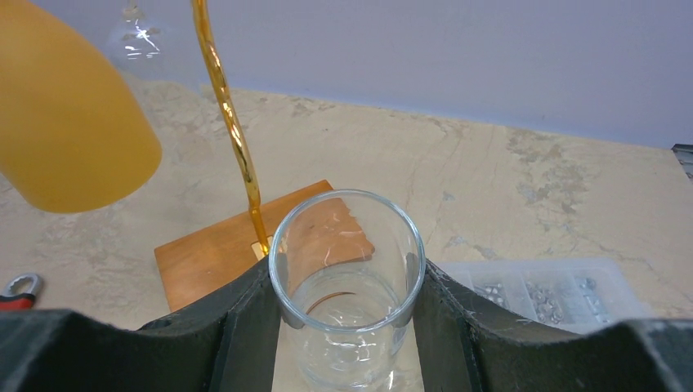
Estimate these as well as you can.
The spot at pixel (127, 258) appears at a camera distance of 40cm.
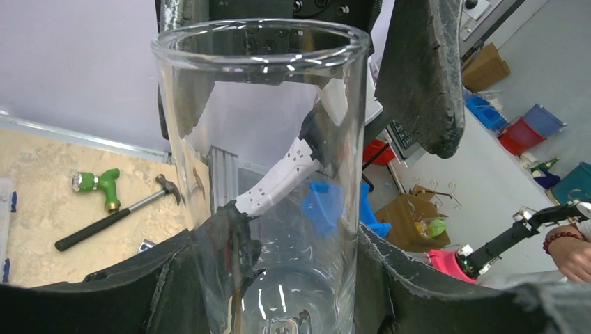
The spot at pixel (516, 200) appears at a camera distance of 208cm.
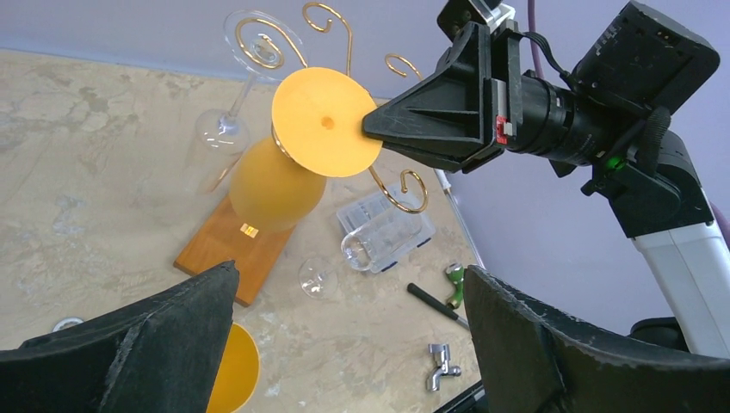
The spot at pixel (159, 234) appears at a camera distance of 52cm.
